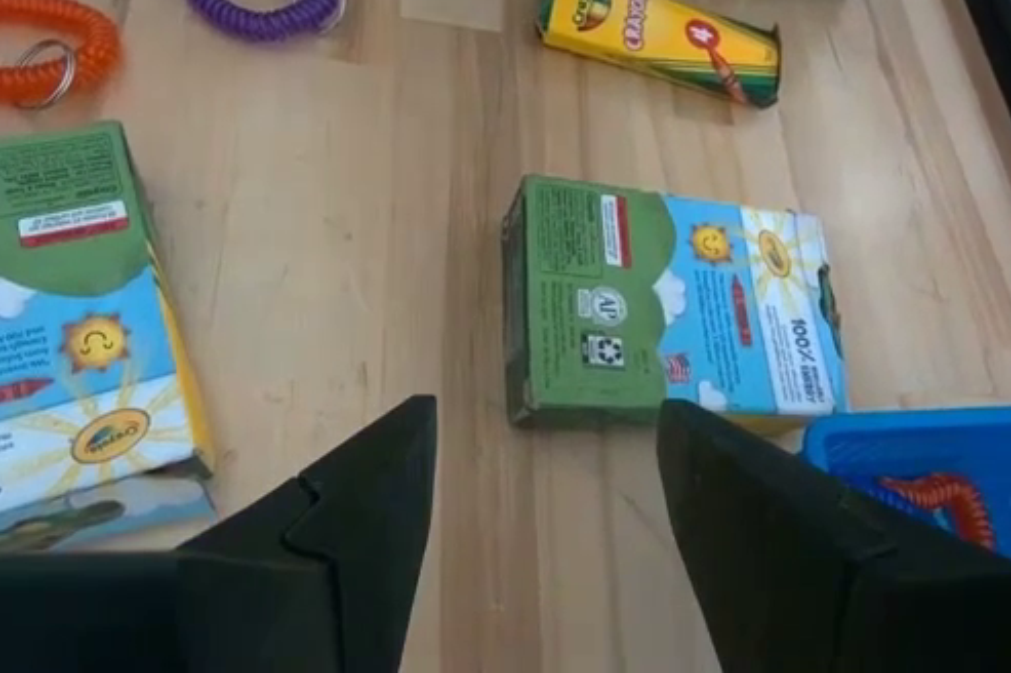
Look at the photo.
- nearer item, the small yellow crayon pack vs the green-white box: the green-white box
- approx. length of the small yellow crayon pack: 10 centimeters
- distance the small yellow crayon pack at [659, 33] to the green-white box at [669, 304]: 13 centimeters
